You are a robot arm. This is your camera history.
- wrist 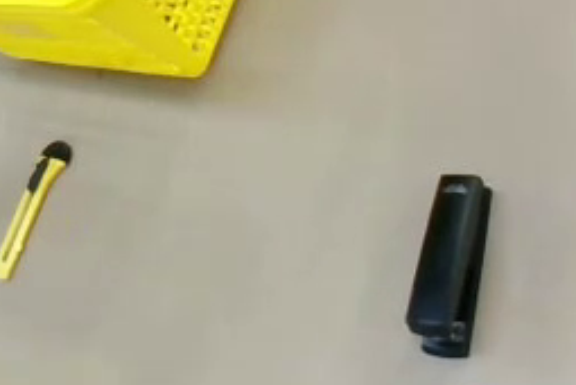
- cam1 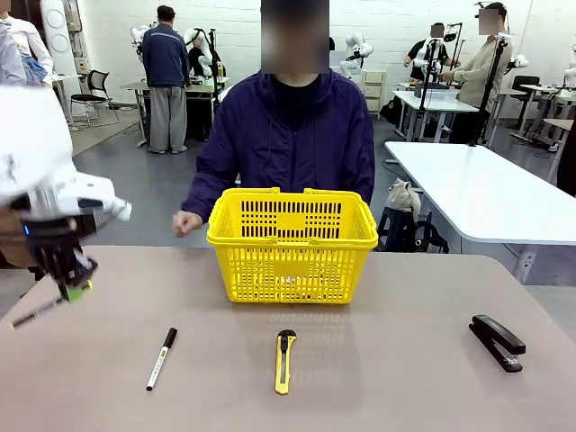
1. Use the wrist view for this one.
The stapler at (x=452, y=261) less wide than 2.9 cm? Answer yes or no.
No.
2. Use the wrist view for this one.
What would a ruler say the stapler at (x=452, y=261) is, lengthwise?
I'd say 12.2 cm.
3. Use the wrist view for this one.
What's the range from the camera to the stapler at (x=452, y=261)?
That's 50.0 cm.
